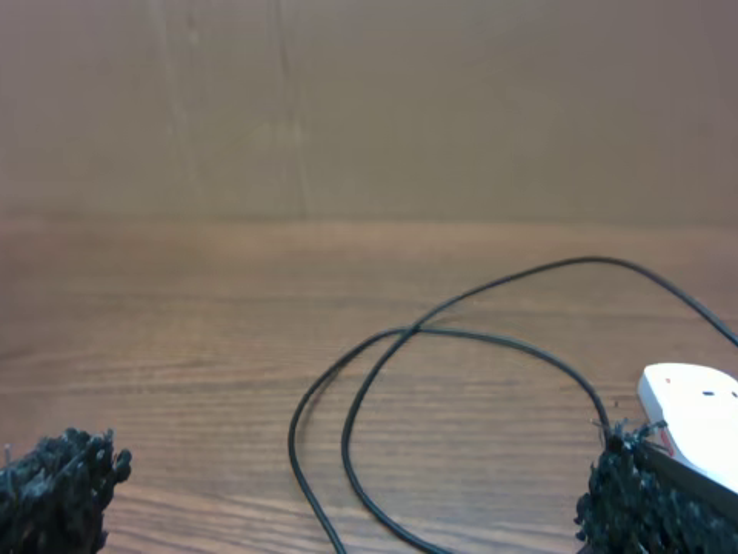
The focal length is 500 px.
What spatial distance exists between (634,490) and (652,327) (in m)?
0.41

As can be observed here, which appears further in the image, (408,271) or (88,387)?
(408,271)

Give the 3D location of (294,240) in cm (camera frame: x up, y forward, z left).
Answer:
(4.3, 59.6, 8.9)

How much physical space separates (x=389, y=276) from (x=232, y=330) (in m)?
0.17

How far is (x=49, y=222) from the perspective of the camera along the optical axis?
0.68 metres

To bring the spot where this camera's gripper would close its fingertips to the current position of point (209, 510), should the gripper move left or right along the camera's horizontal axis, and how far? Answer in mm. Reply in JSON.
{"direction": "left", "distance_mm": 103}

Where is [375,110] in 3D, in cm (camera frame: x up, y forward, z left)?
(18.5, 55.2, -0.8)

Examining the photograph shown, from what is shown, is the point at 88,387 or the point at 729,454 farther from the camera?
the point at 88,387

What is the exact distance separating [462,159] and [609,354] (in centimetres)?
26.8

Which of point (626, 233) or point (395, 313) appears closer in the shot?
point (395, 313)

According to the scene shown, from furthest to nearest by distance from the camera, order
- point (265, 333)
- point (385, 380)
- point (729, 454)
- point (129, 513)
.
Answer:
point (265, 333) → point (385, 380) → point (129, 513) → point (729, 454)

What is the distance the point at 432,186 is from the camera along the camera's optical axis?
0.60 metres

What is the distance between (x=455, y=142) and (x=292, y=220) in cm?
22.4

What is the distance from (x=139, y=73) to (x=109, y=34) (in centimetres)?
4.7

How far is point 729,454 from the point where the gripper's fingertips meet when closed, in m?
0.28

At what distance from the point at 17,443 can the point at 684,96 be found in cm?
67.8

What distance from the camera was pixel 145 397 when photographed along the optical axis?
0.41 m

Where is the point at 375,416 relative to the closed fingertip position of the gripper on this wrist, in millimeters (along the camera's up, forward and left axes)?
(-72, 286, -7)

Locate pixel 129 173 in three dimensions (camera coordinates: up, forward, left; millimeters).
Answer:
(135, 637, 310)

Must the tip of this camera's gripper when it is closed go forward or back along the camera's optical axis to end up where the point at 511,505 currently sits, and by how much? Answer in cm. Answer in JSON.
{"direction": "forward", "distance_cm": 22.5}

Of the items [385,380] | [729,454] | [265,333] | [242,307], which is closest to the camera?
[729,454]

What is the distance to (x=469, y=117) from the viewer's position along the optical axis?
0.54m

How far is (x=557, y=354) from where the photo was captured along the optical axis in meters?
0.42

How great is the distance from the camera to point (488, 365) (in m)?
0.42

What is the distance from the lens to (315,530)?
0.31 m

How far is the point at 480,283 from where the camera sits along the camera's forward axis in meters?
0.51

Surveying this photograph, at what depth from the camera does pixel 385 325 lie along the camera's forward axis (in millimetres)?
465
